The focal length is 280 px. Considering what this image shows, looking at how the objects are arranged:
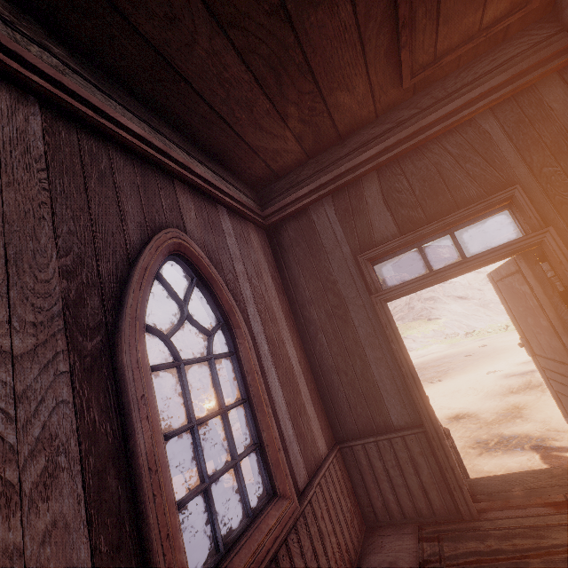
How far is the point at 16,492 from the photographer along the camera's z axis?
966 mm

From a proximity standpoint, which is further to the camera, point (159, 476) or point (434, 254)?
point (434, 254)

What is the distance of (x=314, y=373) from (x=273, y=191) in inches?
100

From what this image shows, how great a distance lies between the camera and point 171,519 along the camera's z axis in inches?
51.3

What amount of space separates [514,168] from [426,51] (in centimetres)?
146

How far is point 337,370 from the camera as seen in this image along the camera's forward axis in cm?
344

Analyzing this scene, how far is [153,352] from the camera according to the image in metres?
31.3

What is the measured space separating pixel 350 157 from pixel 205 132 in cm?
179

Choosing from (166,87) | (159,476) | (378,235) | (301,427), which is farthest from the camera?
(378,235)

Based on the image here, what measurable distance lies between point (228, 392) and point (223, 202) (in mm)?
26804

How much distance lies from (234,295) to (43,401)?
168cm

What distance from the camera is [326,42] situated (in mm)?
2459

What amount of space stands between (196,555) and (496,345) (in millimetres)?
18412

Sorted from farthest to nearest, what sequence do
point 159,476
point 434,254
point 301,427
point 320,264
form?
1. point 434,254
2. point 320,264
3. point 301,427
4. point 159,476

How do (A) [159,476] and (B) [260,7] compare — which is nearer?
(A) [159,476]

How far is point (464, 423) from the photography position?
734 cm

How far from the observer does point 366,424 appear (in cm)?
323

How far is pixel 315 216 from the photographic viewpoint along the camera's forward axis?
12.4 feet

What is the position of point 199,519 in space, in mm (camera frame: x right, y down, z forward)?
(-1484, 4126, 4973)

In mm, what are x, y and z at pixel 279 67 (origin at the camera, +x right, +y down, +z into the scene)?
(-44, -1936, 2533)

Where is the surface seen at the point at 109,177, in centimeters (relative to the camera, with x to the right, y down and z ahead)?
(-117, -72, 190)

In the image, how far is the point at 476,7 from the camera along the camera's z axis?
2.52m

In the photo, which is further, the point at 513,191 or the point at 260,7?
the point at 513,191
